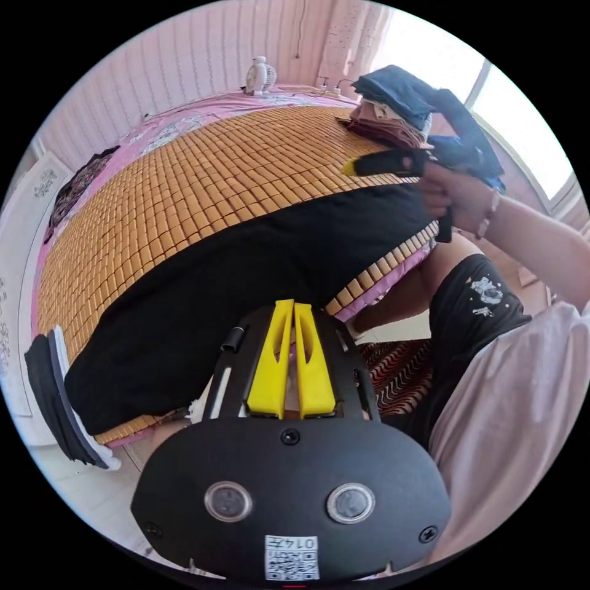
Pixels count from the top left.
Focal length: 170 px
depth excess of the striped rug at <399, 375> over the black pants at <246, 270>: 6.9 cm
true distance the bamboo mat at <209, 178> to the black pants at <246, 270>: 26.7 cm
farther item, pixel <177, 204> vs pixel <449, 340>: pixel <177, 204>
camera-to-bamboo mat at <209, 178> distance: 29.6 cm
